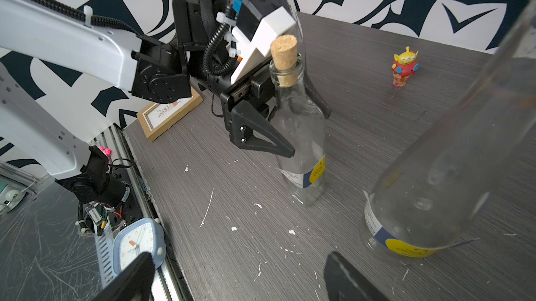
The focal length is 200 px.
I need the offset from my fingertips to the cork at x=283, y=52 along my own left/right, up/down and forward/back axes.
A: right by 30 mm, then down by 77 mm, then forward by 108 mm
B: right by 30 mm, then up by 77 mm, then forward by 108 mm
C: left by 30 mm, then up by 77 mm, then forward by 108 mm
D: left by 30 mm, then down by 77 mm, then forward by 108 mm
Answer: B
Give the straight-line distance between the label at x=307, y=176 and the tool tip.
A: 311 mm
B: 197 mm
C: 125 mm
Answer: B
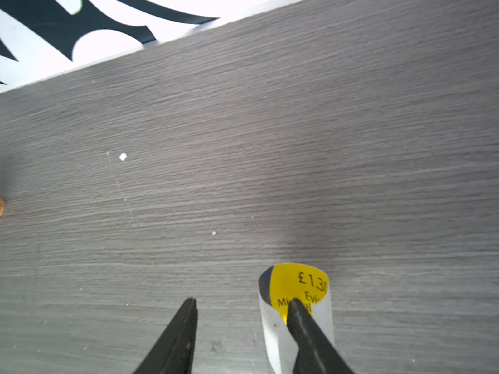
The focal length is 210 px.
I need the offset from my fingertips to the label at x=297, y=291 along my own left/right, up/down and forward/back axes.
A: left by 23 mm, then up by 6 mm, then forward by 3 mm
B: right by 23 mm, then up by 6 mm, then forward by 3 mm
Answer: B
